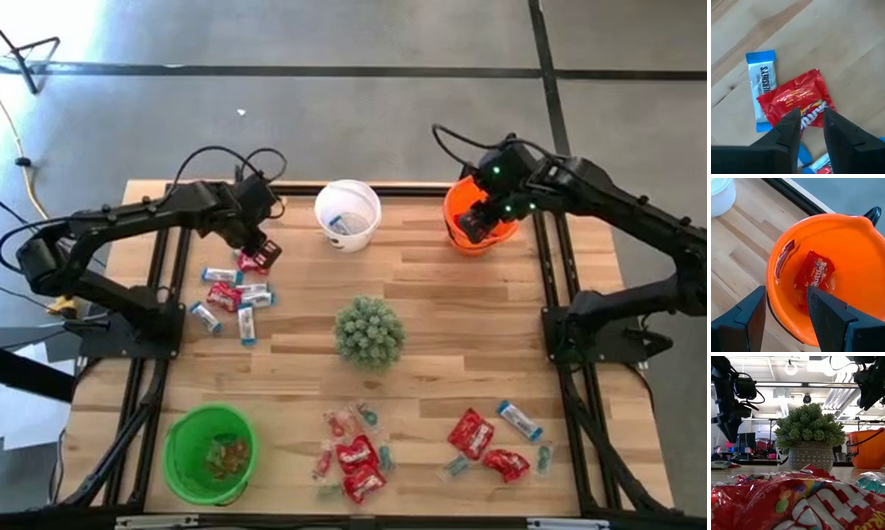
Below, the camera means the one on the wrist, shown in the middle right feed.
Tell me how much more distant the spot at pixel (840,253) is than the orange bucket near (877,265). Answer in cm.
roughly 5.1 centimetres
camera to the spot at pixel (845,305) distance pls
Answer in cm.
roughly 7.9 centimetres
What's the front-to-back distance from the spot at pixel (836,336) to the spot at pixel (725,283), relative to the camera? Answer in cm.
roughly 23.6 centimetres
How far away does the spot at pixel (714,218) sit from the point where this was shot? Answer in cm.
roughly 32.4 centimetres
